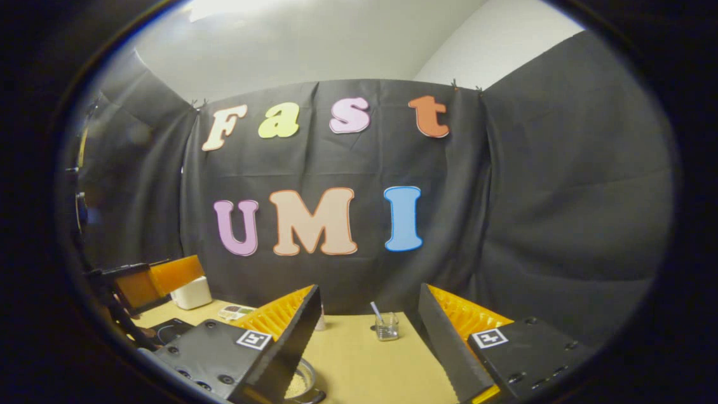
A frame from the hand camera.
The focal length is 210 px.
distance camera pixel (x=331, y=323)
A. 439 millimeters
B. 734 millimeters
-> B
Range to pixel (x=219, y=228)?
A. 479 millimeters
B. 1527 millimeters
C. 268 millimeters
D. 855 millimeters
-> D
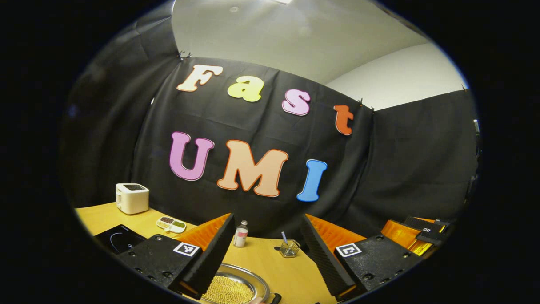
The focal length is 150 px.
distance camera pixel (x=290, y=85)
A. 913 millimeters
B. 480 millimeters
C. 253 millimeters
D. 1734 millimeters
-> A
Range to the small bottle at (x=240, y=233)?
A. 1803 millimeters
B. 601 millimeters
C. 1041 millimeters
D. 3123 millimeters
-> B
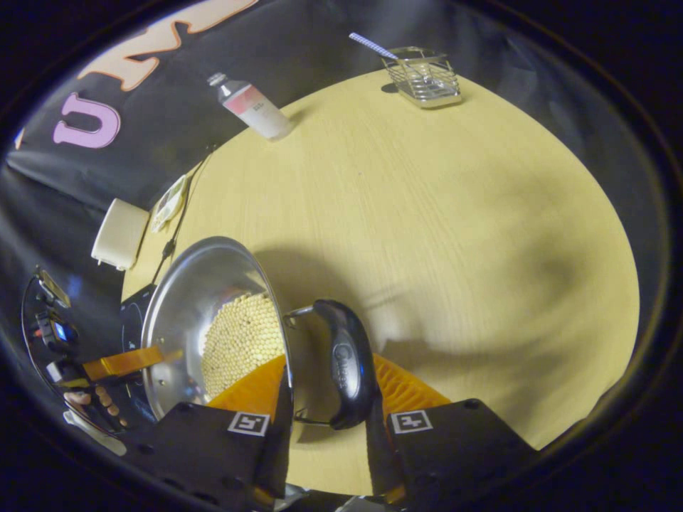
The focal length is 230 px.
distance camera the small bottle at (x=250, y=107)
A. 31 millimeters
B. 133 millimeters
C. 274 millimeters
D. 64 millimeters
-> C
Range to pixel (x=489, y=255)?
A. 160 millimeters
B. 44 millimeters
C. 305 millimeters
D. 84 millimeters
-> A
